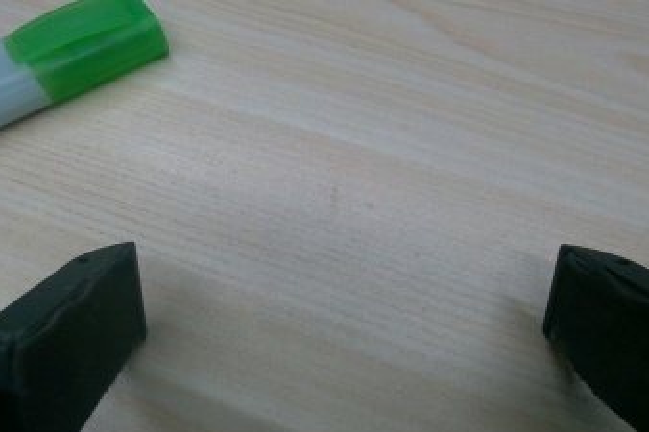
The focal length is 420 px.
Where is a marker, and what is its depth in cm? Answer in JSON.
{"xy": [25, 73], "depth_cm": 11.7}
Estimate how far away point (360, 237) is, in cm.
10.8
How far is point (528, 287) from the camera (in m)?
0.102
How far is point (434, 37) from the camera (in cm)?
14.1
